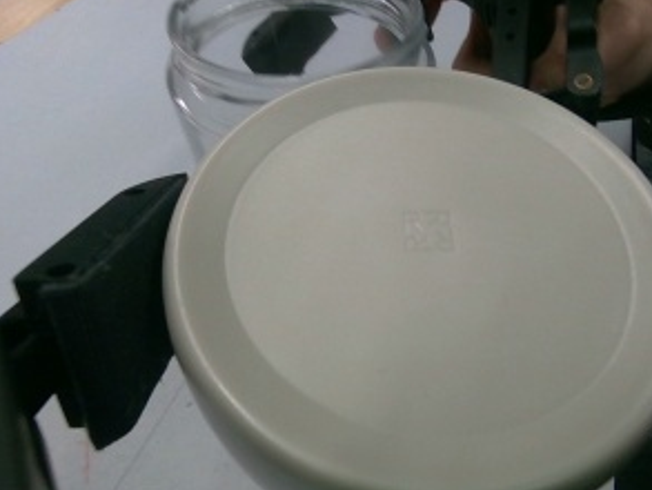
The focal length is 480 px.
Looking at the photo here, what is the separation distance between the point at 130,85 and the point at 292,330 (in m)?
0.374

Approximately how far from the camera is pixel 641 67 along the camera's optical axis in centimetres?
21.0

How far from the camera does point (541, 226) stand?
0.248 feet

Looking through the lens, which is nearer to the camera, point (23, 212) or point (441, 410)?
point (441, 410)

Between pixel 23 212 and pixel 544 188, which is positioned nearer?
pixel 544 188

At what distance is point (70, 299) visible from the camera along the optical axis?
6.6 cm

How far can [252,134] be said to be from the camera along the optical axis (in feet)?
0.285

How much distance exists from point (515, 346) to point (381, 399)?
0.021 metres

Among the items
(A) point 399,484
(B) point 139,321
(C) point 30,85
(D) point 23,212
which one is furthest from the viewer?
(C) point 30,85

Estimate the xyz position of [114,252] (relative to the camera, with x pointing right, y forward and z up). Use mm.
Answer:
(-30, 72, -1)

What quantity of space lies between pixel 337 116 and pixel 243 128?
17 millimetres

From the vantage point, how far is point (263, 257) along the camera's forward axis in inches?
2.99

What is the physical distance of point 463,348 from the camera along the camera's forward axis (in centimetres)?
6.6

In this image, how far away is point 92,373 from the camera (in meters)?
0.070

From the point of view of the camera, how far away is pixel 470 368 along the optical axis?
0.065 m

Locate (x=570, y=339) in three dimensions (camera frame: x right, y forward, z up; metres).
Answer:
(0.035, 0.066, -0.014)

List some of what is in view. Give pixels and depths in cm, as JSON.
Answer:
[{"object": "round white lid", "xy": [426, 279], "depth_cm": 7.2}]

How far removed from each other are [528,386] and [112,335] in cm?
5.8
